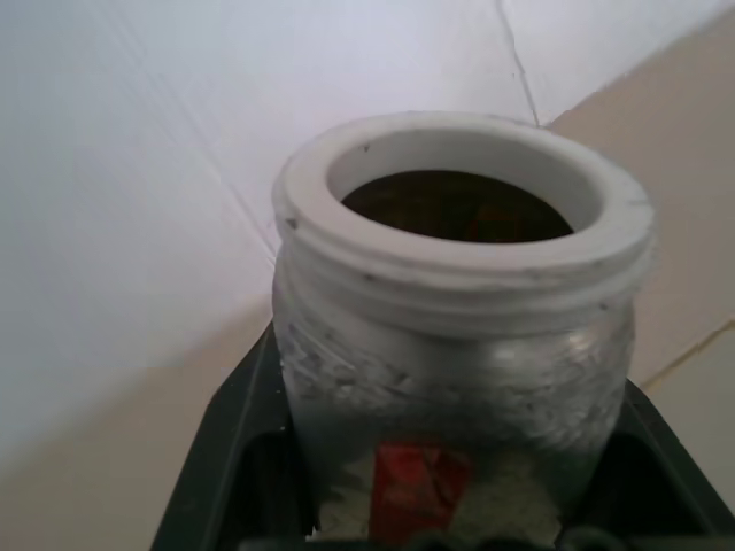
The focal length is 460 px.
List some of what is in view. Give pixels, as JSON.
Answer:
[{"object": "clear jar", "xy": [453, 333]}]

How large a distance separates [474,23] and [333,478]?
62.5 cm

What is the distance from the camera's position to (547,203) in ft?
0.209

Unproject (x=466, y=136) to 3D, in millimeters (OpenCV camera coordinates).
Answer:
(13, -19, 62)

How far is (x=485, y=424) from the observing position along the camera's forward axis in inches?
2.13

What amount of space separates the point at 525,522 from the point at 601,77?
725 mm

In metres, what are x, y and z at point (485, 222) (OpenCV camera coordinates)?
(0.018, -0.008, 0.069)

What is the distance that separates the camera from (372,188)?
0.216ft

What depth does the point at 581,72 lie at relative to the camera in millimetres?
625

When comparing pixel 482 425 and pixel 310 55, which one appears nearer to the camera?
pixel 482 425

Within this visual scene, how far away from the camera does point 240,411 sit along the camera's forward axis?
0.062 meters

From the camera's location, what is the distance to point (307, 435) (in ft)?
0.199

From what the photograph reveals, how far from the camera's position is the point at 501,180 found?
65 millimetres

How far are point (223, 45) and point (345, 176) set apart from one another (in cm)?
48.7

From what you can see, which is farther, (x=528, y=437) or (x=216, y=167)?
(x=216, y=167)

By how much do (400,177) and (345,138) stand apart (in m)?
0.010

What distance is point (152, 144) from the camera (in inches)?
19.07

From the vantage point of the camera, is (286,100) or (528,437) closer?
(528,437)
